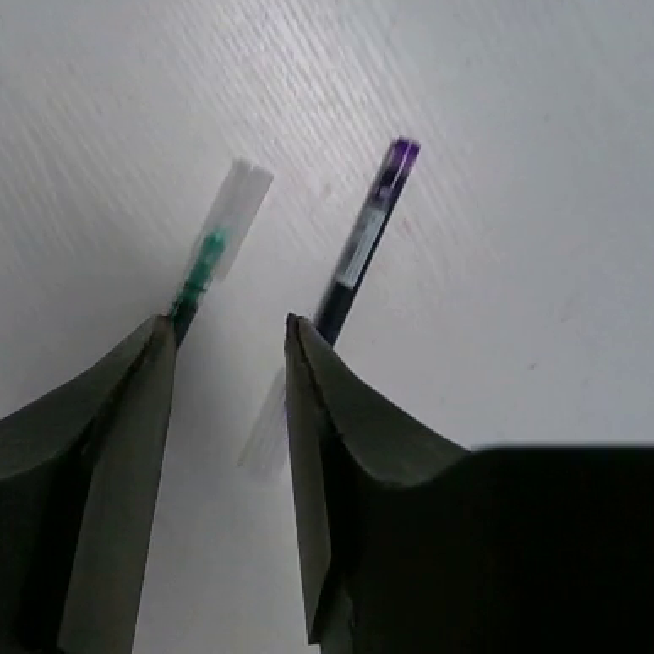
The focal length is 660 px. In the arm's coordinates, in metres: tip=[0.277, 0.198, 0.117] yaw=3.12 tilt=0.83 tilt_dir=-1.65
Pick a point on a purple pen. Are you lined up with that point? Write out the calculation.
Purple pen: pixel (401, 156)
Spot straight below the gripper: (222, 286)
Error right in the image ~ 0.067 m
Error up in the image ~ 0.050 m
Image right, in the arm's axes = (cos(yaw), sin(yaw)) = (cos(3.12), sin(3.12)) = (-1.000, 0.022)
Image up, in the arm's axes = (-sin(yaw), cos(yaw)) = (-0.022, -1.000)
Move = error right * image right + error up * image up = 0.067 * (-1.000, 0.022) + 0.050 * (-0.022, -1.000) = (-0.068, -0.049) m
New position = tip + move = (0.277, 0.198) + (-0.068, -0.049) = (0.209, 0.149) m
Length of the move = sqrt((-0.068)**2 + (-0.049)**2) = 0.084 m
Lined up (within 0.02 m)? 0.084 >= 0.02, so no
